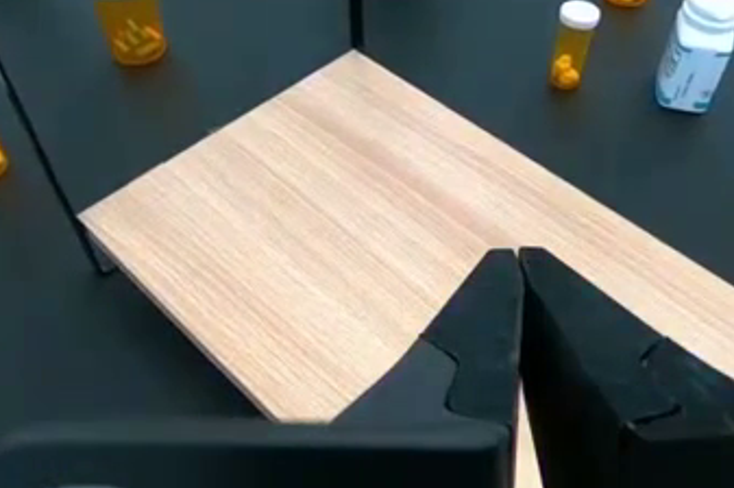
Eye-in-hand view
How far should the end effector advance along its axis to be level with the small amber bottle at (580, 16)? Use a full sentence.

Projected onto the approach axis, the distance from the fingertips to the small amber bottle at (580, 16) comes to 38.9cm.

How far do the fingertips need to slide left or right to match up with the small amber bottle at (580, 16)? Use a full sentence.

The lateral shift required before the jaws line up with the small amber bottle at (580, 16) is 7.9cm to the right.

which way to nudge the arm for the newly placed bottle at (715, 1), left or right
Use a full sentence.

For alignment with the newly placed bottle at (715, 1), the direction of travel is right.

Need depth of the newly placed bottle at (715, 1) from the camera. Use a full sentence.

The range from the camera to the newly placed bottle at (715, 1) is 46.8cm.

